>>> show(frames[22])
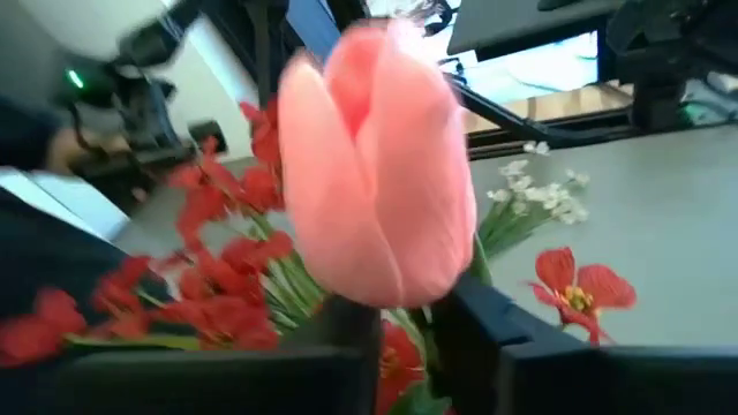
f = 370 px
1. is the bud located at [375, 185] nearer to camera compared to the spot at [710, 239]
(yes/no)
yes
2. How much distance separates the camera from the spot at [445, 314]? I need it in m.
0.087
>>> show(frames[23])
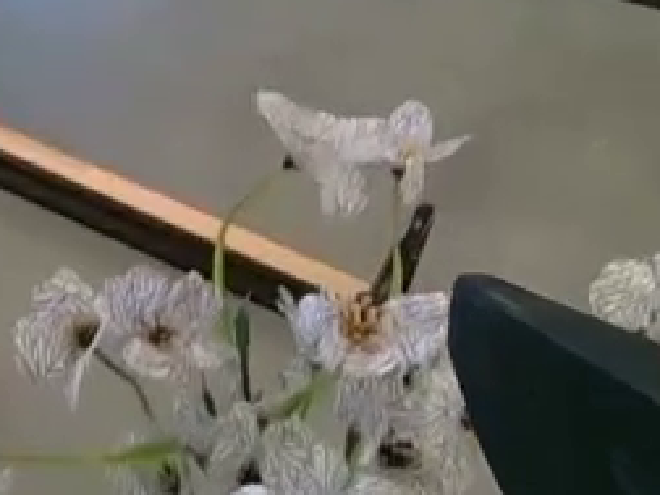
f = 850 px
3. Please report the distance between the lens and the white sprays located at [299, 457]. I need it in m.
0.188
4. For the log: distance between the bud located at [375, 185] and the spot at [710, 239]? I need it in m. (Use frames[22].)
0.467
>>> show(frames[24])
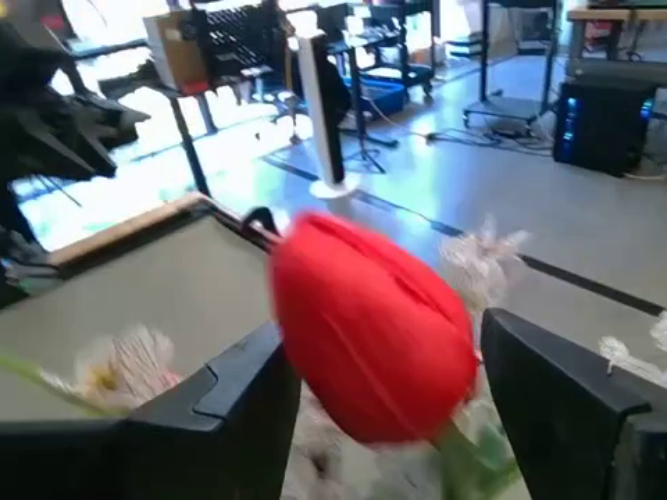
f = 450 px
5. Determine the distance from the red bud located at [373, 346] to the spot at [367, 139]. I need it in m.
3.726
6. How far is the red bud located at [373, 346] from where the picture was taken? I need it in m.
0.087
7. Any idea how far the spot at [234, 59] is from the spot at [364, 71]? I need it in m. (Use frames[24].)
2.293
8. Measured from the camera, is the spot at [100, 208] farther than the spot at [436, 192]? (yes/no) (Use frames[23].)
no
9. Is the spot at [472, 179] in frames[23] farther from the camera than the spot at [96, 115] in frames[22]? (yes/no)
yes
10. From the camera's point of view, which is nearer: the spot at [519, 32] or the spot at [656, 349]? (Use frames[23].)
spot at [656, 349]
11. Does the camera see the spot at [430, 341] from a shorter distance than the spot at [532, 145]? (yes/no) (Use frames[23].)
yes
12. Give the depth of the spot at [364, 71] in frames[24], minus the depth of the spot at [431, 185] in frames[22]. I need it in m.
4.397
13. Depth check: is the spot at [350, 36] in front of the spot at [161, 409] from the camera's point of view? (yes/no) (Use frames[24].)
no
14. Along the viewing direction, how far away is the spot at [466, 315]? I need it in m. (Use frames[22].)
0.074
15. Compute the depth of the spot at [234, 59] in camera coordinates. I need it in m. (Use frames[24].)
2.478
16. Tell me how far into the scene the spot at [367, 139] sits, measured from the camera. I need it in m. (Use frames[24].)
3.686
